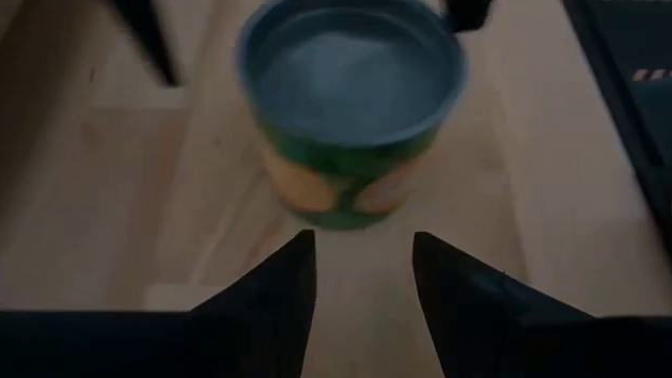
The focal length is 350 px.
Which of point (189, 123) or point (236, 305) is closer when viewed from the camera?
point (236, 305)

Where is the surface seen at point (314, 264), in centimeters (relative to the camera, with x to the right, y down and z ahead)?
(-0.6, 2.0, 9.3)

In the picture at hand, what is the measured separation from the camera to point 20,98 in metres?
0.161

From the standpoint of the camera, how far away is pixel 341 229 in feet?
0.442

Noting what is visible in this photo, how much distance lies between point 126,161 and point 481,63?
0.176 m

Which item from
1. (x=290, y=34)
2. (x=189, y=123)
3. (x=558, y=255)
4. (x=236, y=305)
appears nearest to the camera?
(x=236, y=305)

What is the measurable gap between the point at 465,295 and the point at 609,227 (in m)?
0.108

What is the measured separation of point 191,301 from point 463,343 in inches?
3.66

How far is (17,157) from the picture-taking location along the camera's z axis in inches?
5.77

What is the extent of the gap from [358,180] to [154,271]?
0.275ft

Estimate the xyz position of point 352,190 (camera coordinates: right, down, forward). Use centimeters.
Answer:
(0.5, 0.1, 10.8)

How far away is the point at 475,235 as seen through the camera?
0.446 ft

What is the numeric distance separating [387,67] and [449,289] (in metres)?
0.067

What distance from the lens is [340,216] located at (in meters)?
0.125

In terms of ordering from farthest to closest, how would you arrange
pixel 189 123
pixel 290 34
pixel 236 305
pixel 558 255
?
pixel 189 123
pixel 558 255
pixel 290 34
pixel 236 305

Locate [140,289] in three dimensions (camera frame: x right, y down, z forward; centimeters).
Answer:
(-7.0, 3.6, 12.4)

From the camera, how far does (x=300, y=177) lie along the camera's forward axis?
10.7 cm

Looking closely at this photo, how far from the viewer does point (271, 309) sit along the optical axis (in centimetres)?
6.0

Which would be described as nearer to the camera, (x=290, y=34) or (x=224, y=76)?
(x=290, y=34)

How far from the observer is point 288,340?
2.72 inches

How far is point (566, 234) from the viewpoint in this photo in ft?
0.449

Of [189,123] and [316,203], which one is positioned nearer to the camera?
[316,203]
